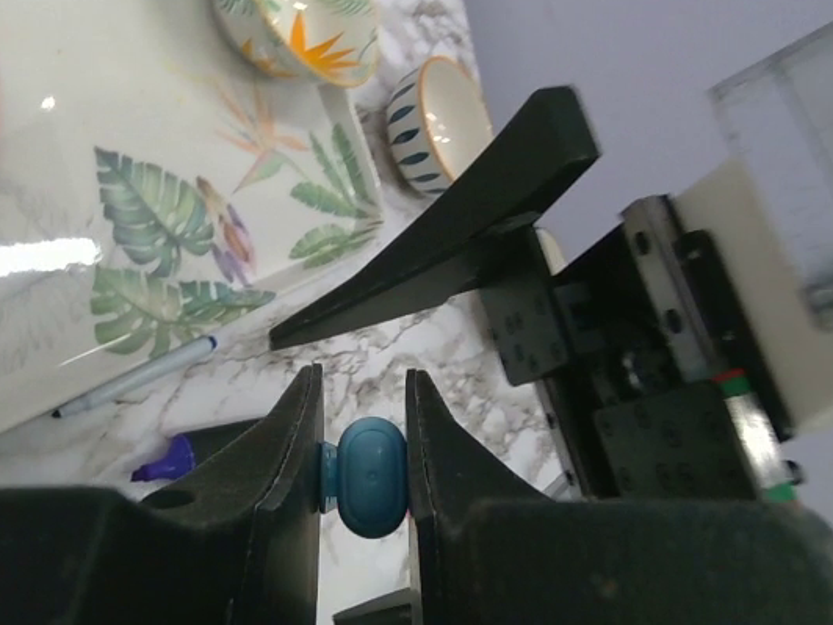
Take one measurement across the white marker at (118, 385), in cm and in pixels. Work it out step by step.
Physical size ≈ 8.2 cm
Edge pixels: (52, 416), (216, 341)
Size in pixels = √((216 - 52)² + (416 - 341)²) = 180 px
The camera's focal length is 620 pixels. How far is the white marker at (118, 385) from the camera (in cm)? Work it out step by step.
Depth = focal length × physical size / size in pixels = 620 × 8.2 / 180 = 28.2 cm
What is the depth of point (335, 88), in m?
0.42
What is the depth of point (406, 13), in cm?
54.7
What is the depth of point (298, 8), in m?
0.39
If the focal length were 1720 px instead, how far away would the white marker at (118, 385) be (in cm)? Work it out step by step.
Depth = focal length × physical size / size in pixels = 1720 × 8.2 / 180 = 78.4 cm
